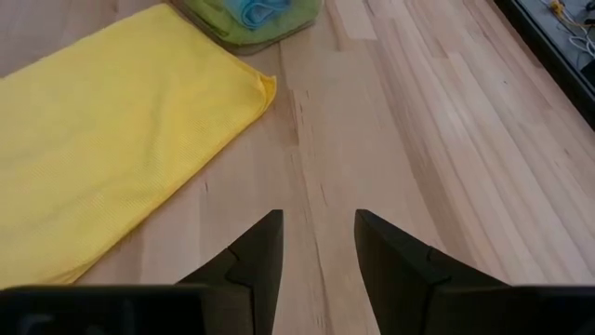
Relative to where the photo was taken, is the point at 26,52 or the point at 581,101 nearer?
the point at 26,52

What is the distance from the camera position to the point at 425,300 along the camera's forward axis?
0.063 metres

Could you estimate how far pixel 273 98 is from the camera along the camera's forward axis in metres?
0.319

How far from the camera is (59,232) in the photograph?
21.5cm

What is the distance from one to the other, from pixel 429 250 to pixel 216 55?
316 mm

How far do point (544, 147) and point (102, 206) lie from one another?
0.457 meters

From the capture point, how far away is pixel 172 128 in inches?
10.89

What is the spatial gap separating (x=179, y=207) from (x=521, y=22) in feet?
1.831

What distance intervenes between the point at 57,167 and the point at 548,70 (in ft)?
1.974

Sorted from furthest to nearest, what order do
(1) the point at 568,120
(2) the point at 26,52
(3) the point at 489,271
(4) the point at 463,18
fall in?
(4) the point at 463,18, (1) the point at 568,120, (2) the point at 26,52, (3) the point at 489,271

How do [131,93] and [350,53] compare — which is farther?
[350,53]

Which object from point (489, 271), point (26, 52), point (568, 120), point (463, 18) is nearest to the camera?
point (489, 271)

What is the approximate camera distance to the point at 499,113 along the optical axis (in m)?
0.368

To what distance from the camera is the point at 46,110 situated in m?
0.265

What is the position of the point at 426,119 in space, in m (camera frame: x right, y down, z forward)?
(0.146, -0.057, 0.341)

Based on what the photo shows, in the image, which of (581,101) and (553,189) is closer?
(553,189)

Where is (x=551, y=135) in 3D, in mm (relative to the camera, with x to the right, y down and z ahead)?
(310, -42, 364)

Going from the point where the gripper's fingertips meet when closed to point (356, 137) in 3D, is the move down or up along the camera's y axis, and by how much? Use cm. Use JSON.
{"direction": "up", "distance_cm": 5.2}

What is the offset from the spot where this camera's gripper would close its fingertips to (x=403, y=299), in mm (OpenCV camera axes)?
(15, 12, -37)

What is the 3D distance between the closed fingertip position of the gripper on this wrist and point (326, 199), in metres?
0.161

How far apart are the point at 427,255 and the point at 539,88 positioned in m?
0.467

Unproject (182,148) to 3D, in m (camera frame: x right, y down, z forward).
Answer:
(-0.099, -0.019, 0.266)

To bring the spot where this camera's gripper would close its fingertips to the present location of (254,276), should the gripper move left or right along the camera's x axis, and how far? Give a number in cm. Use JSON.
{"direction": "left", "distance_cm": 1.9}

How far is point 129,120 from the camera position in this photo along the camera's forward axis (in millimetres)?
276

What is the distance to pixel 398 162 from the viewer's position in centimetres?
30.4

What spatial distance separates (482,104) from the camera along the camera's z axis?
0.370 m

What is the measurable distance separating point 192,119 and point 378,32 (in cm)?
28.1
